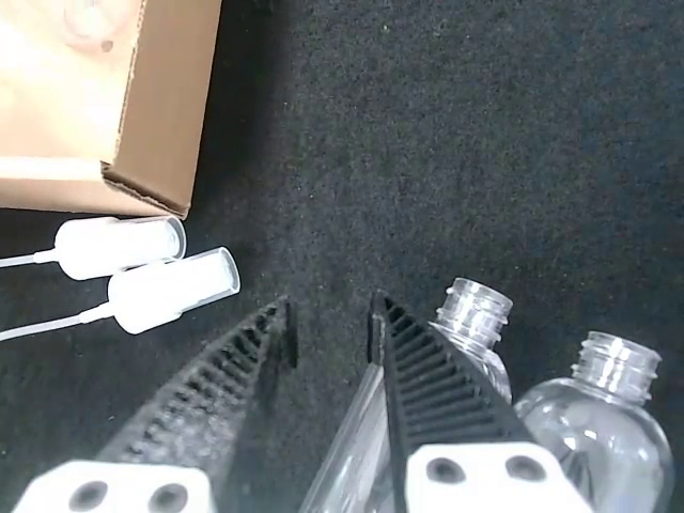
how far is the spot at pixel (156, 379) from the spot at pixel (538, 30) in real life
227 millimeters.
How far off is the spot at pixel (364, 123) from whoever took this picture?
220 millimeters.
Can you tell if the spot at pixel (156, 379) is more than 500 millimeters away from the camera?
No.
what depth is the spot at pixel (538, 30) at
215 millimeters.
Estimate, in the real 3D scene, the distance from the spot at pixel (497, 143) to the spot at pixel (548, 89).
32 millimeters.
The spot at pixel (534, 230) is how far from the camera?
201 millimeters.
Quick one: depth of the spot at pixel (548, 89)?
210 millimeters.
